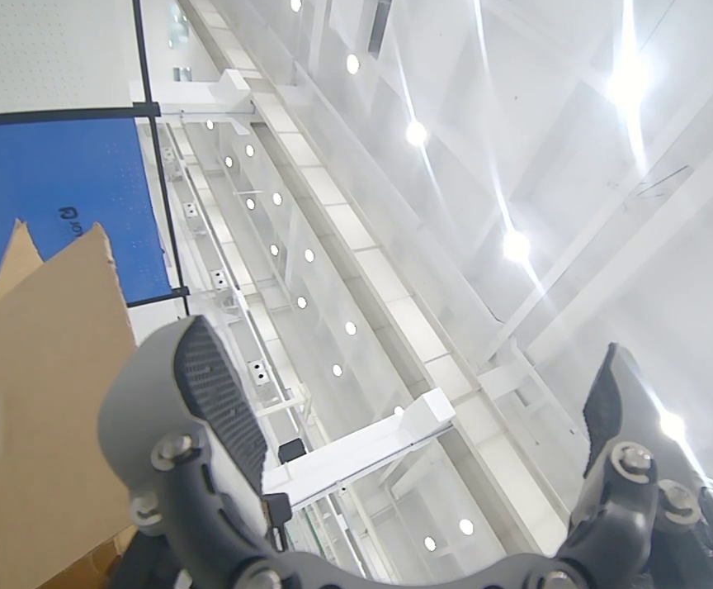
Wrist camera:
- What is the depth value of point x=85, y=216? Measure in feet.
- Point x=85, y=216 lies at roughly 8.2 ft from the camera.
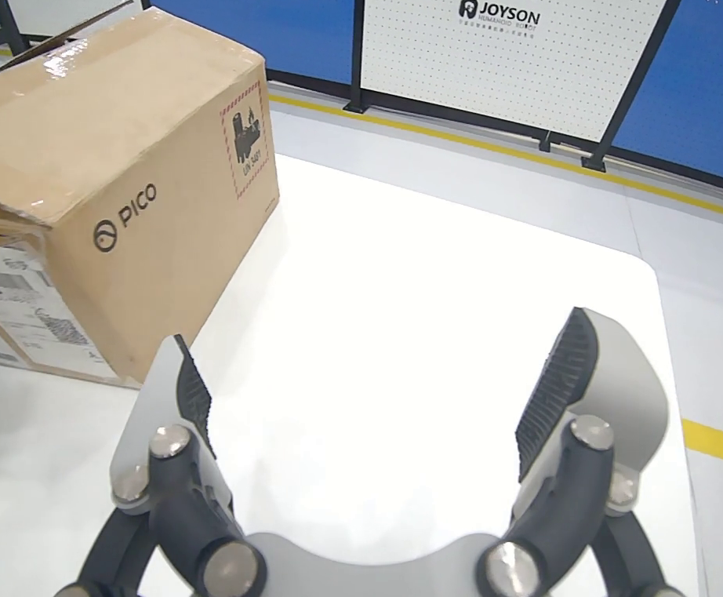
- What is the depth value of point x=270, y=404? Measure in feet.
- Point x=270, y=404 lies at roughly 1.0 ft from the camera.
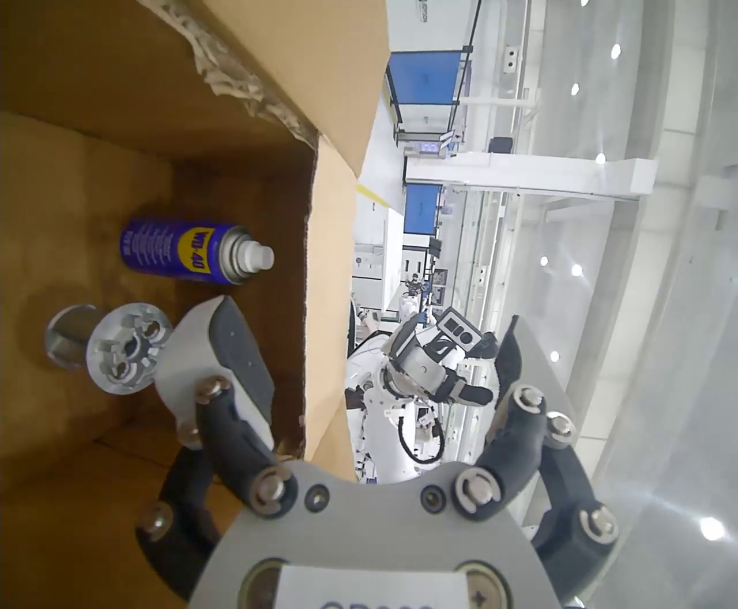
- What is the depth value of point x=218, y=461? Measure in feet.
- Point x=218, y=461 lies at roughly 0.2 ft from the camera.
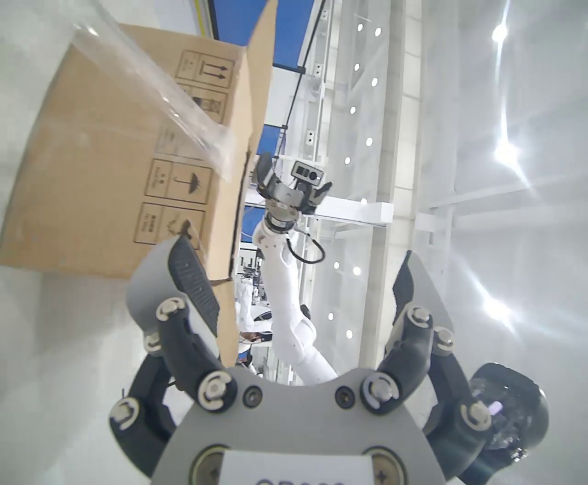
- What is the depth value of point x=254, y=324? Measure in feet.
- Point x=254, y=324 lies at roughly 6.2 ft from the camera.
